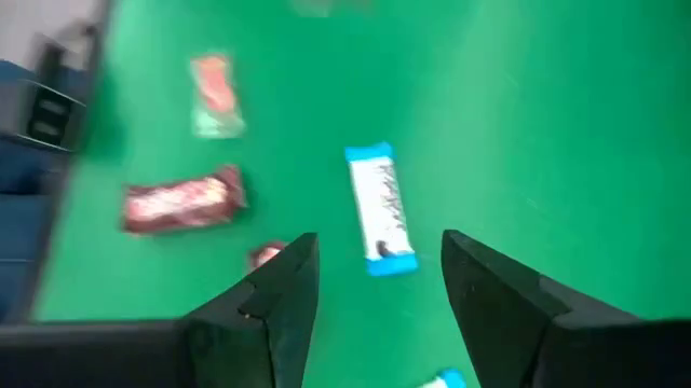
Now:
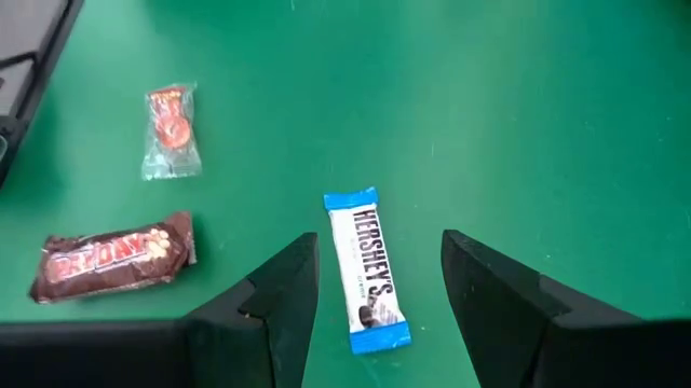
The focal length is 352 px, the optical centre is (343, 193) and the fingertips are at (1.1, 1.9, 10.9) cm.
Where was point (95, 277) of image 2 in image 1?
[168, 216]
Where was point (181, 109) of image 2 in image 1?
[224, 78]
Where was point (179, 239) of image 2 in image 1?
[231, 188]
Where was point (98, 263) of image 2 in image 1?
[169, 205]
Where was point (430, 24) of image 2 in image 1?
out of view
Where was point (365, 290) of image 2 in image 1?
[381, 227]
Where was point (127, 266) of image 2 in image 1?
[193, 208]
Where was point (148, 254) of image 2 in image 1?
[207, 199]
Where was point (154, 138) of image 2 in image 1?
[202, 101]
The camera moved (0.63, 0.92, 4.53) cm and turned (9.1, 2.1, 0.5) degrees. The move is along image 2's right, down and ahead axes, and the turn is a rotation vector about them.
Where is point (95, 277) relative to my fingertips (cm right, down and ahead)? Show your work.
In image 1: (168, 216)
Lens distortion: small
Without the rotation = (168, 216) rotated by (-9.1, -2.1, -0.5) degrees = (148, 276)
Shift in x = 148 − 95 = 53 px
Pixels from centre = 148 − 343 = -195 px
Depth = (focal length × move right − pixels from centre × move ahead) ÷ shift = (352 × 0.63 − (-195) × 4.53) ÷ 53 = (221.76 − (-883.35)) ÷ 53 = 1105.11 ÷ 53 = 20.9 cm
Right of the camera ≈ -15.0 cm
Down from the camera ≈ 5.1 cm
Offset = (right, down, depth) − fingertips = (-15.0, 5.1, 20.9) − (1.1, 1.9, 10.9) = (-16.1, 3.2, 10.0) cm
Between the fingers? no
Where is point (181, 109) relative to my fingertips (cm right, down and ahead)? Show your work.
In image 1: (224, 78)
Lens distortion: small
Without the rotation = (224, 78) rotated by (-9.1, -2.1, -0.5) degrees = (213, 137)
Shift in x = 213 − 181 = 32 px
Pixels from centre = 213 − 343 = -130 px
Depth = (focal length × move right − pixels from centre × move ahead) ÷ shift = (352 × 0.63 − (-130) × 4.53) ÷ 32 = (221.76 − (-588.9)) ÷ 32 = 810.66 ÷ 32 = 25.3 cm
Right of the camera ≈ -11.8 cm
Down from the camera ≈ -6.1 cm
Offset = (right, down, depth) − fingertips = (-11.8, -6.1, 25.3) − (1.1, 1.9, 10.9) = (-12.9, -8.0, 14.4) cm
Between the fingers? no
